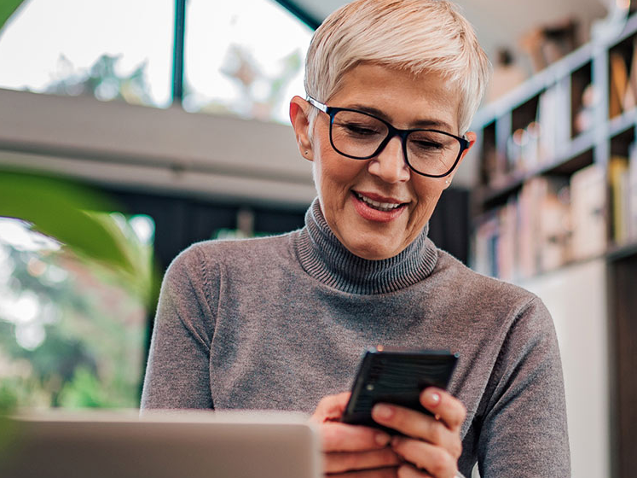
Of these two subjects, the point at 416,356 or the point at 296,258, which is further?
the point at 296,258

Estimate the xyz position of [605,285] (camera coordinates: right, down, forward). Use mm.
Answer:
(902, 146, 3437)

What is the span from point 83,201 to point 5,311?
4 cm

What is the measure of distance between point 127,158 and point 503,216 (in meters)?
1.46

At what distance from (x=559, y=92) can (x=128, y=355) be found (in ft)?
6.13

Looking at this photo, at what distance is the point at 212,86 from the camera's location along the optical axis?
183 inches

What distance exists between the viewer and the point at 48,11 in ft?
14.2

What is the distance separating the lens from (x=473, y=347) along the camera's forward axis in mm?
1198

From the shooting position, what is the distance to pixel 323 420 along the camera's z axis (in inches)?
36.1

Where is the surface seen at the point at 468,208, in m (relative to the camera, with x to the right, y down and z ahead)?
(0.63, -0.13, 4.61)

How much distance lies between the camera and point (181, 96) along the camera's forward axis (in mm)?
4619

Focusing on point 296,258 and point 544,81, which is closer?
point 296,258

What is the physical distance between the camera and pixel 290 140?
177 inches

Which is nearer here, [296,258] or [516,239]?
[296,258]

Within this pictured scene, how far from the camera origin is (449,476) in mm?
880

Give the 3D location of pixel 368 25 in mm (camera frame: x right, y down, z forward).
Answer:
(53, -226, 1159)

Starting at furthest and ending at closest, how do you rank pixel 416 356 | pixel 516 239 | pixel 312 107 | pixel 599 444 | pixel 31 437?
pixel 516 239
pixel 599 444
pixel 312 107
pixel 416 356
pixel 31 437

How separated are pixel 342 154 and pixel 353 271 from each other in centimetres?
16

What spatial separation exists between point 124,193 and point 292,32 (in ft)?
3.64

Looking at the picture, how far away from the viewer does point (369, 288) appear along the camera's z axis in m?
1.27

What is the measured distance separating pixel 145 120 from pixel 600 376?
6.53 feet

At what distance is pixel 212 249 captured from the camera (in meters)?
1.30

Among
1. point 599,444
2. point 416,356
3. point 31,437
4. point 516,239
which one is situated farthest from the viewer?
point 516,239
